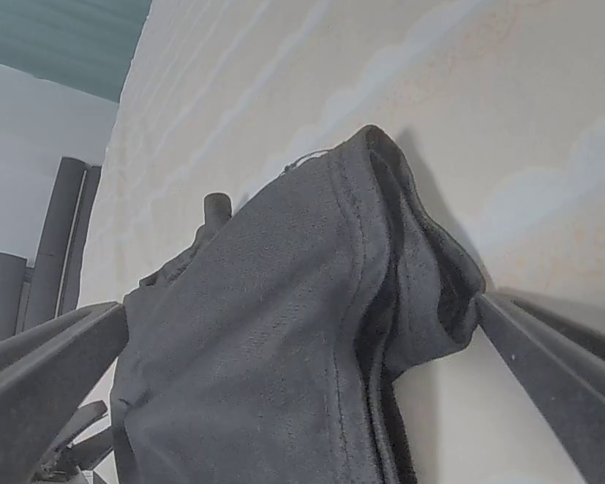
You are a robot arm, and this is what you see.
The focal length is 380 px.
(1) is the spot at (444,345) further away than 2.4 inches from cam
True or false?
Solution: true
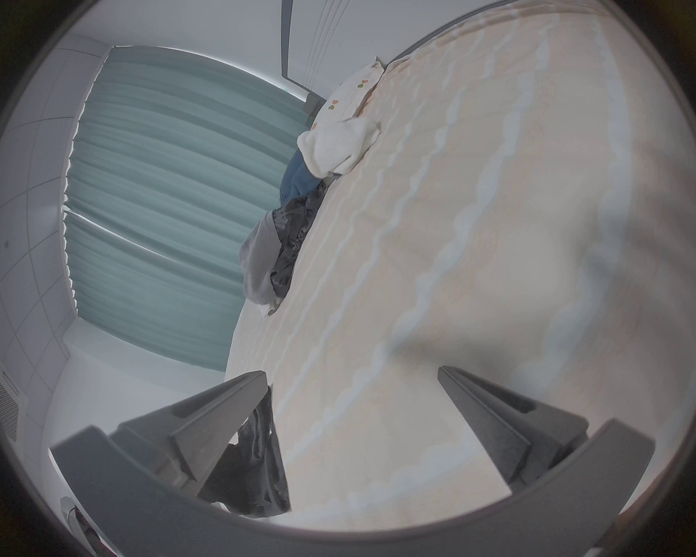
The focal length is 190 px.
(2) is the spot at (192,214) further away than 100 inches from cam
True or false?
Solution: false
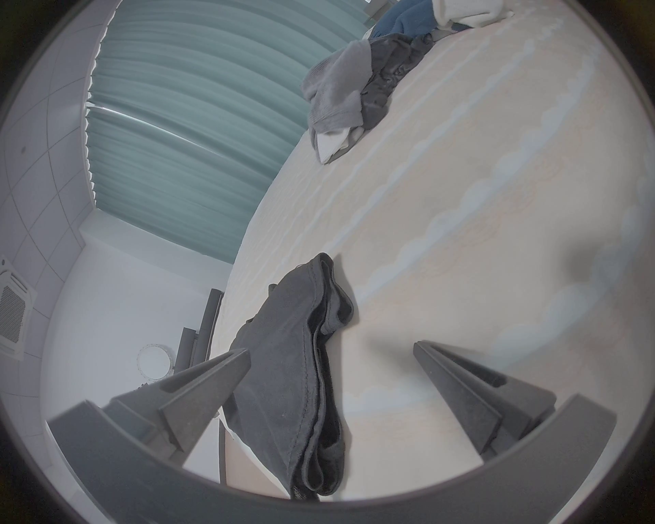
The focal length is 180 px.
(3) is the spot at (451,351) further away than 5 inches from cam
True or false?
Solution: false
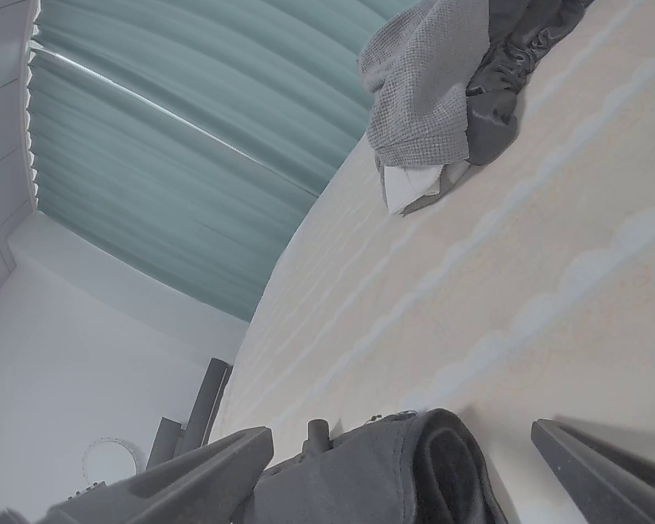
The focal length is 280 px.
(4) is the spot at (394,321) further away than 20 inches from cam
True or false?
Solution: false
